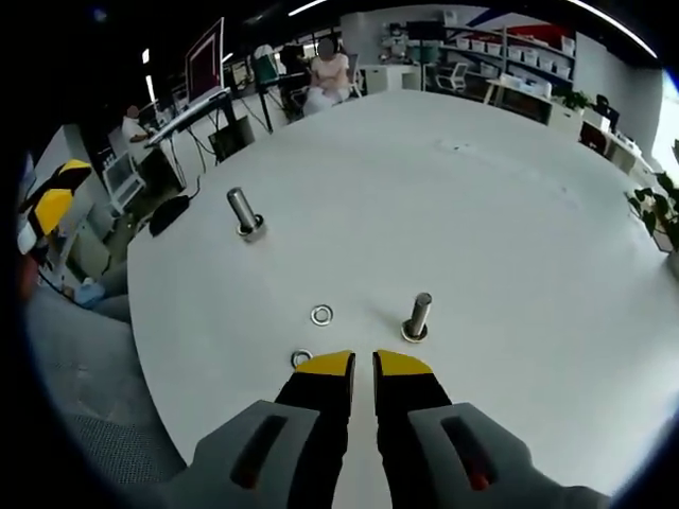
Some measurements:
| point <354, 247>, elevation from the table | 0 centimeters |
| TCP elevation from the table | 3 centimeters |
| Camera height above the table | 17 centimeters |
